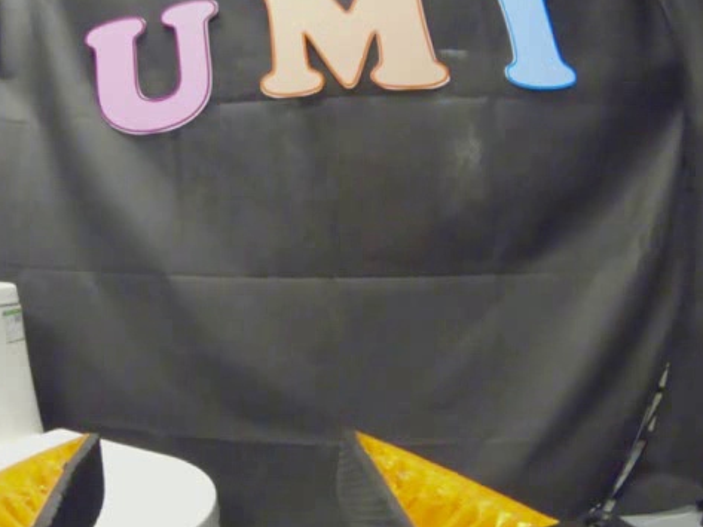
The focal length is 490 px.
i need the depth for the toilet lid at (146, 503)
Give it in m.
Around 0.489 meters.
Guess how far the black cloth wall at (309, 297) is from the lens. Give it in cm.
The depth is 87.1 centimeters.
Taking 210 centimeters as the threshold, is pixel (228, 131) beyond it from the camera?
no
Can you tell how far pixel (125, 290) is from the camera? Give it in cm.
Pixel (125, 290) sits about 87.5 centimeters away.
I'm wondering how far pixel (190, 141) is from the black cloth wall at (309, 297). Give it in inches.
My estimate is 15.8 inches.
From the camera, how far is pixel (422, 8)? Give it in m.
Pixel (422, 8) sits about 0.798 meters away.
